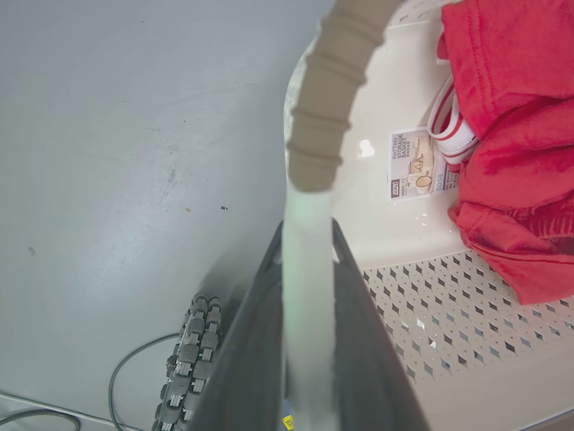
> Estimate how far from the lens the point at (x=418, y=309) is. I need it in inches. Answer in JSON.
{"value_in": 9.4}
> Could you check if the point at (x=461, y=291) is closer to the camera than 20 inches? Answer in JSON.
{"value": true}
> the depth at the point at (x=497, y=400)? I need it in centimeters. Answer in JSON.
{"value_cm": 18.2}
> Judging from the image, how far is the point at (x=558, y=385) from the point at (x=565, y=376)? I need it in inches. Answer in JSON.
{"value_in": 0.4}
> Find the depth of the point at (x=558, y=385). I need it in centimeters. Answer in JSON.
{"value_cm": 17.8}
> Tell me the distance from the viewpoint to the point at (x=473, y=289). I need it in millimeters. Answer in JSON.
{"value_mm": 244}
